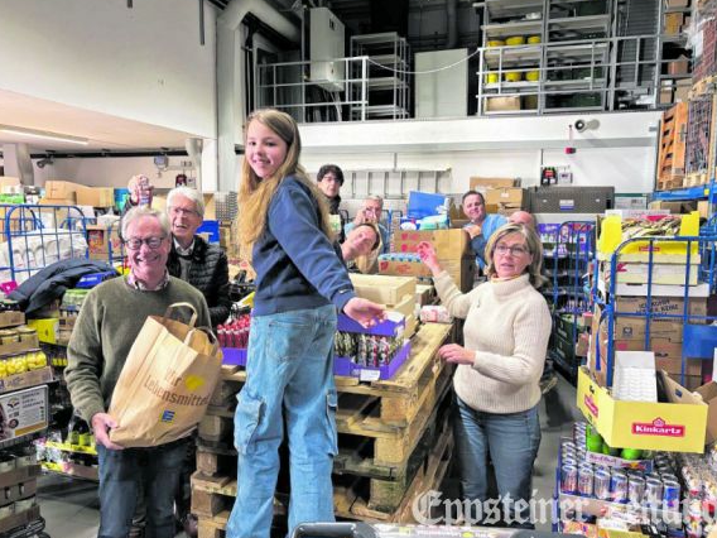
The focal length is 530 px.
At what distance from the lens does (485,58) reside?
9.46 metres

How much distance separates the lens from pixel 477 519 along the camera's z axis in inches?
101

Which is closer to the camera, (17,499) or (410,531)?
(410,531)

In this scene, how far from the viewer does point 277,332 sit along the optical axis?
1749 millimetres

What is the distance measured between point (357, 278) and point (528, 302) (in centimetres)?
81

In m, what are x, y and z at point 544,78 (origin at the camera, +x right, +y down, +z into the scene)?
(2.97, -3.03, 8.39)

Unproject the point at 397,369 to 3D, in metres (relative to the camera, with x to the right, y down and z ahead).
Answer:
(0.16, 0.42, 2.23)

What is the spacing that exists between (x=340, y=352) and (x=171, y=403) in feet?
2.25

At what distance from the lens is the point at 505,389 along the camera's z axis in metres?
2.37

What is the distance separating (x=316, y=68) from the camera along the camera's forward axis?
10.0 metres

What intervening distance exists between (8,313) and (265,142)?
1.69m

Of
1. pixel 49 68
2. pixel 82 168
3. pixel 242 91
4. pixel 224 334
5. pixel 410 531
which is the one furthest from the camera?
pixel 82 168

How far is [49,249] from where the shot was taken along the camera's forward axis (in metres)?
5.06

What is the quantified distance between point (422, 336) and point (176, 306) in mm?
1328

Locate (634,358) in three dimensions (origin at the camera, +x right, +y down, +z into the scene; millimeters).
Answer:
(1266, 408, 2428)

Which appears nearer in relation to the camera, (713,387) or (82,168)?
(713,387)

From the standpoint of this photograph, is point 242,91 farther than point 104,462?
Yes

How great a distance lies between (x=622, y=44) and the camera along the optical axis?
364 inches

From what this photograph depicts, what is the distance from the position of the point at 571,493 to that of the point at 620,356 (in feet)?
2.16

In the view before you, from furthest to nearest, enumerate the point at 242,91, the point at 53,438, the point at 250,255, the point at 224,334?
the point at 242,91
the point at 53,438
the point at 224,334
the point at 250,255

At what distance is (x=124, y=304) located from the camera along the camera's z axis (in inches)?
80.1

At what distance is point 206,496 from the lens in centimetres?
230

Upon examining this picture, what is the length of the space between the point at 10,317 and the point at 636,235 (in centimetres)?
306
